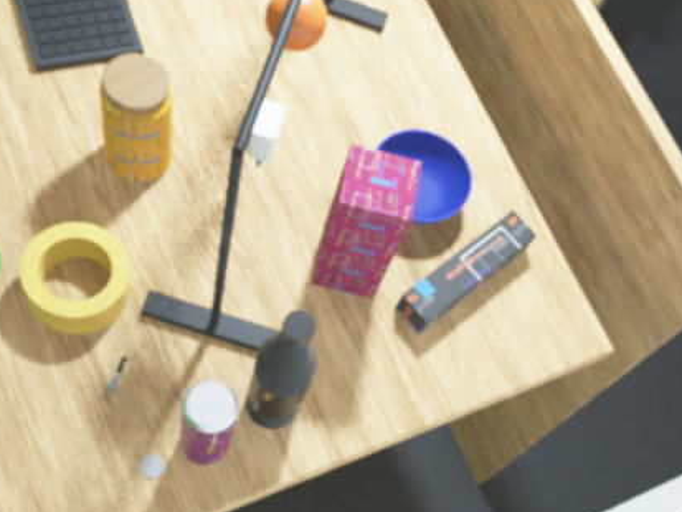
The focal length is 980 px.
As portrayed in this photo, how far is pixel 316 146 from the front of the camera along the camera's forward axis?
124.4cm

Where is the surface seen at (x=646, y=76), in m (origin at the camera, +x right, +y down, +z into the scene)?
(0.772, -0.450, 2.468)

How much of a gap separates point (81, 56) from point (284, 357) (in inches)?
20.62

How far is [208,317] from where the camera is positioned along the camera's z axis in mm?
1104

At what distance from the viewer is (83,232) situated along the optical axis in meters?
1.085

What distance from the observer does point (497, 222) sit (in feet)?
3.911

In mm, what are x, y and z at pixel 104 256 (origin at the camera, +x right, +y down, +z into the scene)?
(-260, 2, 1099)

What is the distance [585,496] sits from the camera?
6.373 feet

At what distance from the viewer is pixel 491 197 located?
4.121 ft

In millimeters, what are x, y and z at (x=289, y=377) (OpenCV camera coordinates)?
(-49, 117, 936)

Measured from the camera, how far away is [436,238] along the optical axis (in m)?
1.215

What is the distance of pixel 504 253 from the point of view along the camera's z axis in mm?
1174

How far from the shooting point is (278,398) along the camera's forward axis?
975 millimetres
